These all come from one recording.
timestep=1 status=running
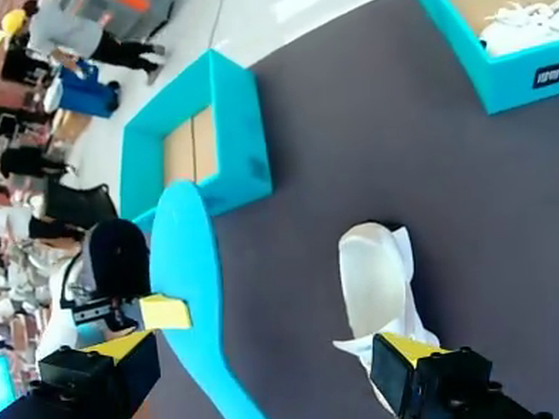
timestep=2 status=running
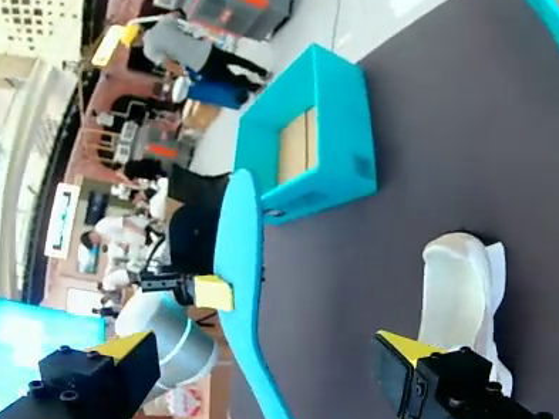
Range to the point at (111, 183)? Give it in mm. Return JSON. {"answer_mm": 6404}
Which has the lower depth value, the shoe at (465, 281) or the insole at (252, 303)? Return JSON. {"answer": "insole"}
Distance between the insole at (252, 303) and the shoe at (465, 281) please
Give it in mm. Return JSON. {"answer_mm": 242}
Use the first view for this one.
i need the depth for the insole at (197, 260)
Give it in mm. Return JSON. {"answer_mm": 199}
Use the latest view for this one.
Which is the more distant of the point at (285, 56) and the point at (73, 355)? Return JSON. {"answer": "point at (285, 56)"}
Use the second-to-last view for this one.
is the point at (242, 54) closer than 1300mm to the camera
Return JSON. {"answer": false}
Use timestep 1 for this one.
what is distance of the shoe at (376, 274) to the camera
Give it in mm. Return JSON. {"answer_mm": 360}
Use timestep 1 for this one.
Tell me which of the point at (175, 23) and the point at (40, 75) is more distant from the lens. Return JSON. {"answer": "point at (40, 75)"}
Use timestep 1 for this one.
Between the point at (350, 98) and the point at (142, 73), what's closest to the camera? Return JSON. {"answer": "point at (350, 98)"}
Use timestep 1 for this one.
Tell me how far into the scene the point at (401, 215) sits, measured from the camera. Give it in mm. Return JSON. {"answer_mm": 426}
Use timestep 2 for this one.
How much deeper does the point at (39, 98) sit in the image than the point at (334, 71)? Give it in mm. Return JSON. {"answer_mm": 4083}
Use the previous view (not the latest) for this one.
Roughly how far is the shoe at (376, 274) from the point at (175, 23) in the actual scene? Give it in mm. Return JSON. {"answer_mm": 3292}
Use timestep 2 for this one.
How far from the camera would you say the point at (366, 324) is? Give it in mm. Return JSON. {"answer_mm": 483}
